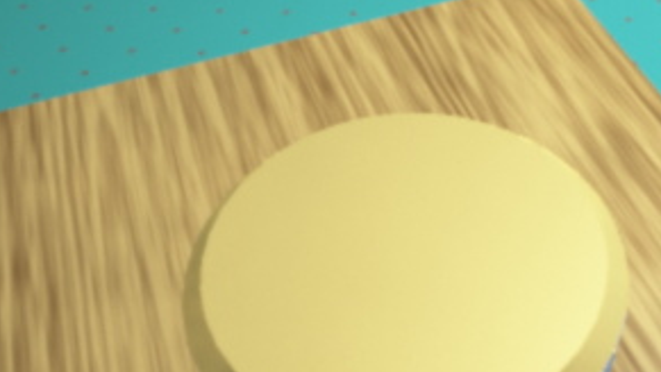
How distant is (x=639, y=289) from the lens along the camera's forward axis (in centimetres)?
23.9

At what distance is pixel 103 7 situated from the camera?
0.39 m

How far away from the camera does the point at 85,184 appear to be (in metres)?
0.31

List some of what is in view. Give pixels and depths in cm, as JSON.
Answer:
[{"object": "can", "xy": [412, 354], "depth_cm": 11.1}]

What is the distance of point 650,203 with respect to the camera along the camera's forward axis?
0.26 metres

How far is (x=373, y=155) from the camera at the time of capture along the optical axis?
0.14m

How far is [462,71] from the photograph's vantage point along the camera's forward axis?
326 millimetres

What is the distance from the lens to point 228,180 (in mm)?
299

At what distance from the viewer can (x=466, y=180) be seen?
13.3cm
